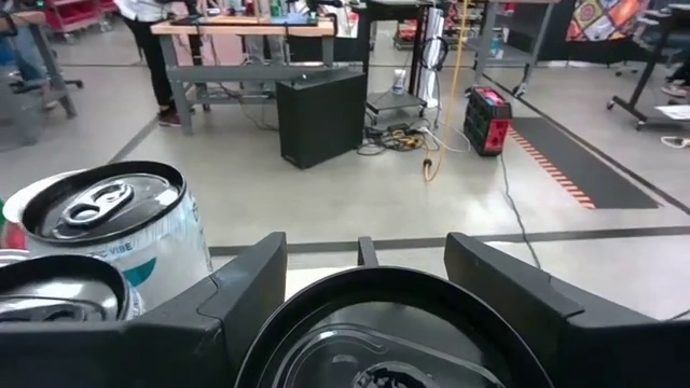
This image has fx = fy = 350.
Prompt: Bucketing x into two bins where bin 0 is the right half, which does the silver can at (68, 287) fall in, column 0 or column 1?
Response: Column 1

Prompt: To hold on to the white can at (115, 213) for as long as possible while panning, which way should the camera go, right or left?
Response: Left

